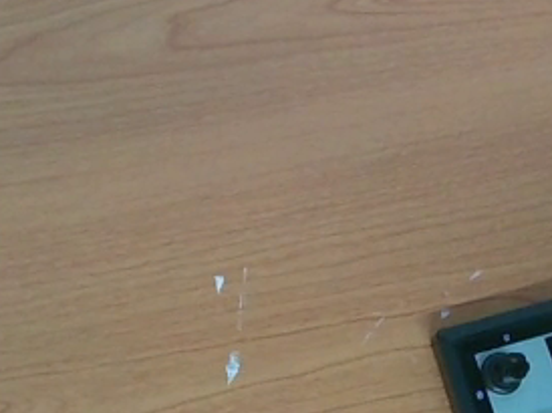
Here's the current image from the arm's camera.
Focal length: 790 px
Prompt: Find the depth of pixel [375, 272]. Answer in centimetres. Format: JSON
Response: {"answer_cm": 38.2}

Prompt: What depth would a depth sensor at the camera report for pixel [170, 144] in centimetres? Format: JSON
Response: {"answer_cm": 40.5}

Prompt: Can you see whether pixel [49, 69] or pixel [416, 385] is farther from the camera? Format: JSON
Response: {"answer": "pixel [49, 69]"}

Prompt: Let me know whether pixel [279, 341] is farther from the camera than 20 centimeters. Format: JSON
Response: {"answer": true}

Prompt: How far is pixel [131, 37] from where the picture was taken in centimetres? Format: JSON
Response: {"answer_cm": 42.7}

